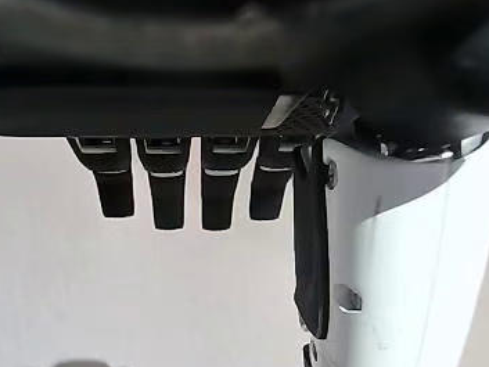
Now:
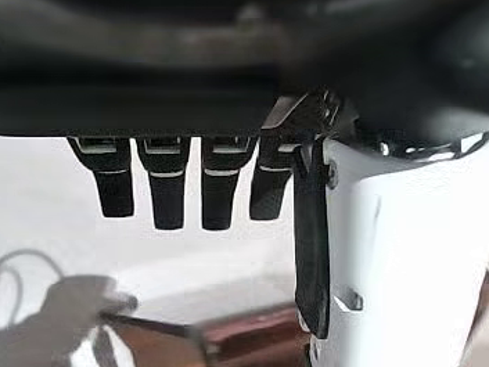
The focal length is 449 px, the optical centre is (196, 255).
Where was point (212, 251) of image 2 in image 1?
out of view
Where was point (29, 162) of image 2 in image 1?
[40, 342]
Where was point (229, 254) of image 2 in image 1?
out of view
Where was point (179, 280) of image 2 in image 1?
out of view
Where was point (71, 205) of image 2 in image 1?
out of view
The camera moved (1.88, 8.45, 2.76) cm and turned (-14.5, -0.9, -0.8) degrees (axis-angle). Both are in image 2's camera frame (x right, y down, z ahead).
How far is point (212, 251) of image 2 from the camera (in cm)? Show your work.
Match in image 1: out of view, so can't triangulate
Depth ~ 68.4 cm
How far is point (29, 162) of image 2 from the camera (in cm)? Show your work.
Match in image 1: (40, 342)
Lens distortion: small
With the camera's turn undone = (40, 342) rotated by (14.5, 0.9, 0.8) degrees = (50, 225)
Shift in y = 225 - 162 = 63 px
Pixels from centre = 225 - 255 = -30 px
Depth = (focal length * move down - pixels from centre * move ahead) / shift = (449 * 8.45 - (-30) * 2.76) / 63 = (3794.05 - (-82.8)) / 63 = 3876.85 / 63 = 61.5 cm
